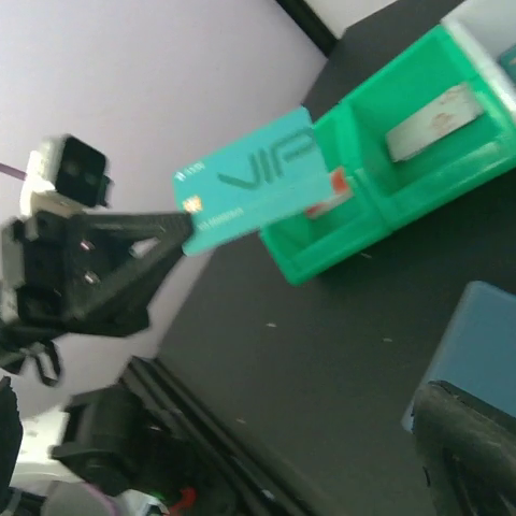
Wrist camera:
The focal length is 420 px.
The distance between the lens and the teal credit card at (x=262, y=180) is 21.1 cm.
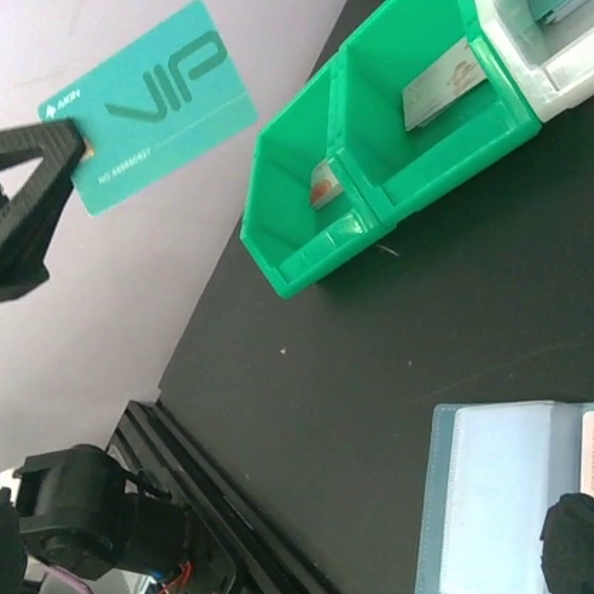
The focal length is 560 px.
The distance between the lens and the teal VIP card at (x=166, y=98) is 22.6 cm.
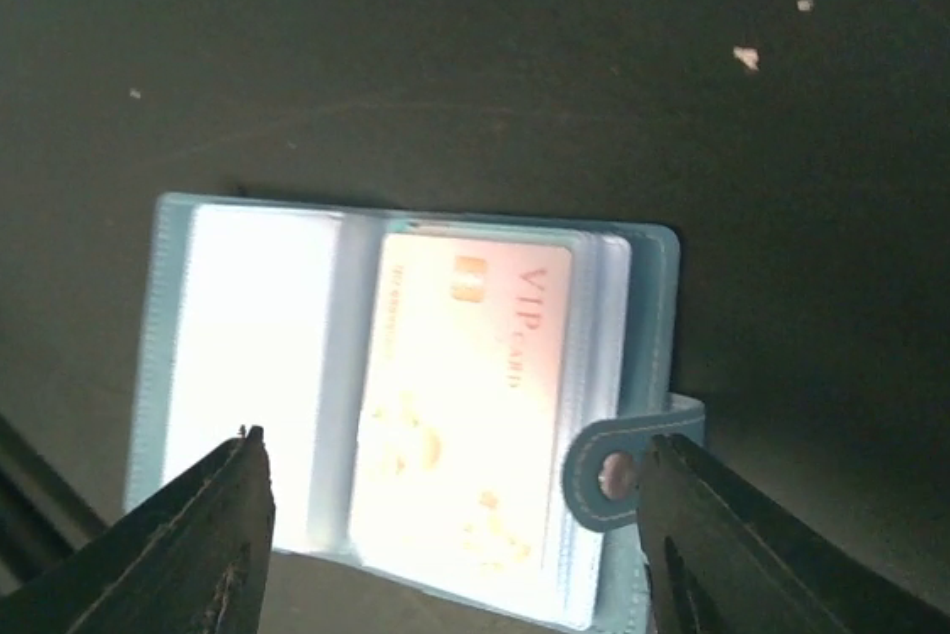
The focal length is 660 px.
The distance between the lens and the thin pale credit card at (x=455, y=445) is 17.1 cm.
